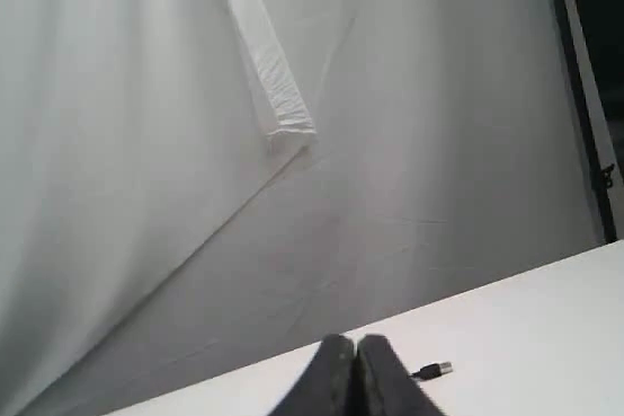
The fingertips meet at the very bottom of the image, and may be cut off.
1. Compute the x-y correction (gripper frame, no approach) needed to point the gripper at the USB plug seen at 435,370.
8.7 cm right, 22.0 cm down
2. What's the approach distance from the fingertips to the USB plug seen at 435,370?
35.4 cm
